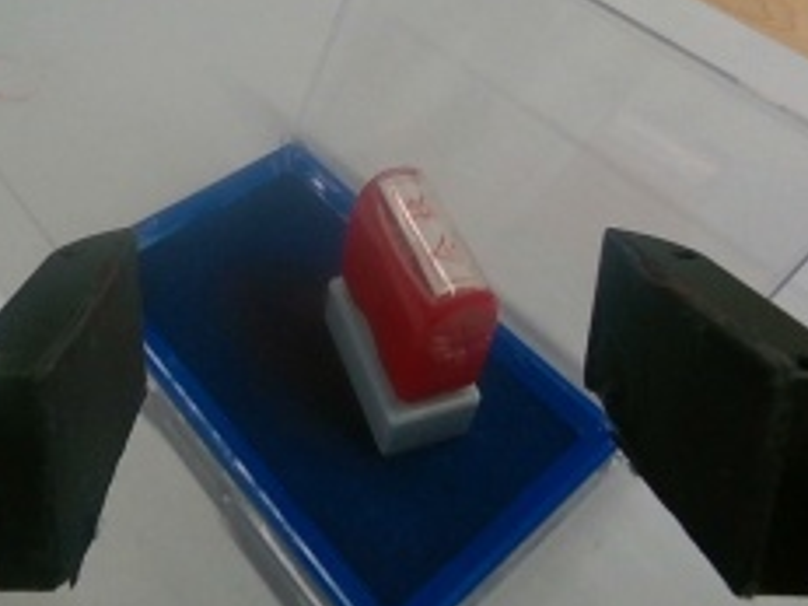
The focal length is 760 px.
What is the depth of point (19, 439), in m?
0.069
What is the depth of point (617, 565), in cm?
18.2
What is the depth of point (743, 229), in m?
0.175
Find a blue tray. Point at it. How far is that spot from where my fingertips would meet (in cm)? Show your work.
Where the fingertips would meet: pixel (359, 285), depth ≈ 11.2 cm
Blue tray: pixel (400, 527), depth ≈ 17.2 cm
Forward = object depth − fingertip depth = 17.2 − 11.2 = 6.0 cm
Right of the fingertips ≈ 1.4 cm
Down from the fingertips ≈ 5.8 cm
Distance = √(forward² + right² + down²) = √(6.0² + 1.4² + 5.8²) = 8.5 cm
